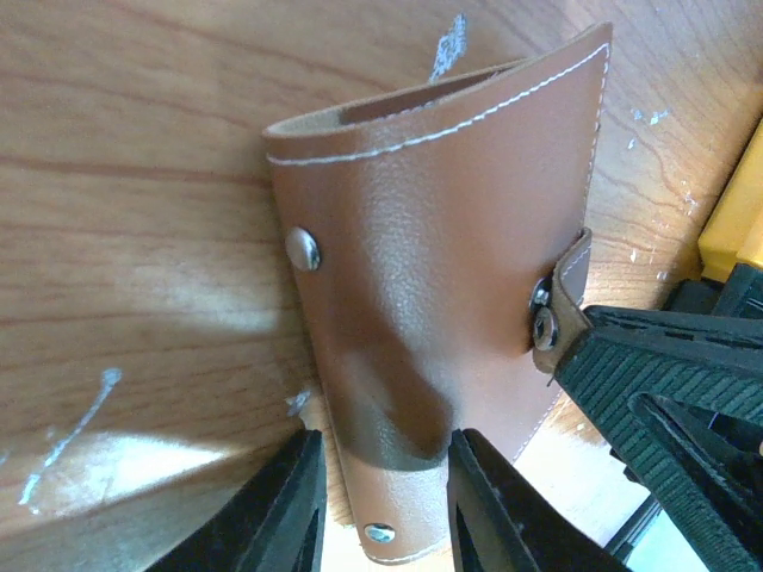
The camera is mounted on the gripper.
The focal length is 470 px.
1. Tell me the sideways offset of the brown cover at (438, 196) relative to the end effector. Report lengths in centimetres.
0.7 centimetres right.
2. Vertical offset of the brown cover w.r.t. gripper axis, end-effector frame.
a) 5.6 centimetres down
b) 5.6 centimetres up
b
